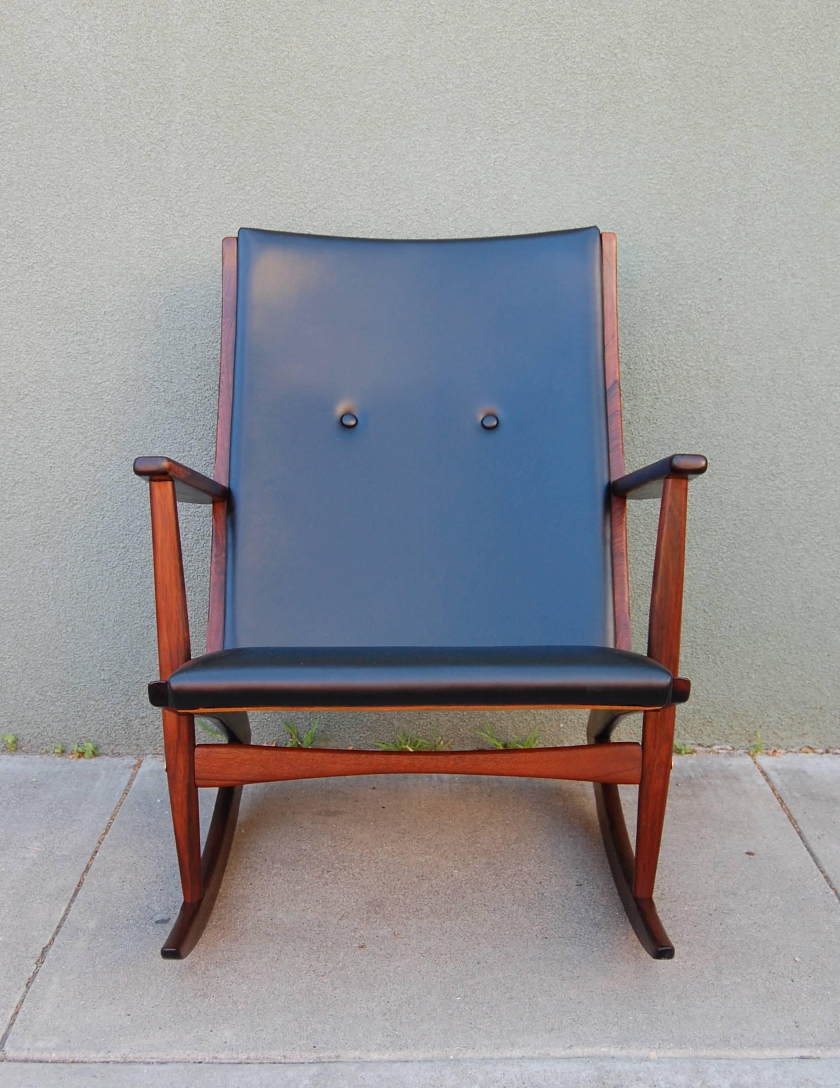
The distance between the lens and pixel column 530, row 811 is one hundred seventy centimetres.
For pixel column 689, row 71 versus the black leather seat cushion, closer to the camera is the black leather seat cushion.
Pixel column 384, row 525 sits one hundred fifty-four centimetres from the camera.
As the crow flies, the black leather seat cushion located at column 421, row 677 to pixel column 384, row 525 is thirty-eight centimetres.
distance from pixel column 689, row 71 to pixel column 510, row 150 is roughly thirty-one centimetres
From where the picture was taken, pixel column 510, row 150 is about one hundred seventy-four centimetres away.
